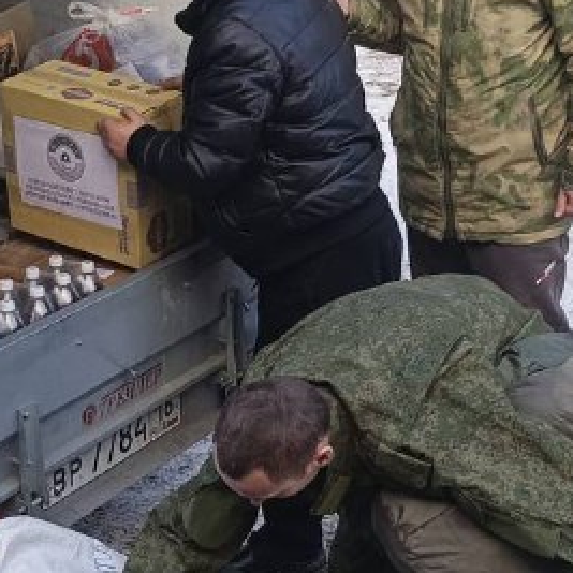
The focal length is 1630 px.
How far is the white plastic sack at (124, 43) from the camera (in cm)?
503.9
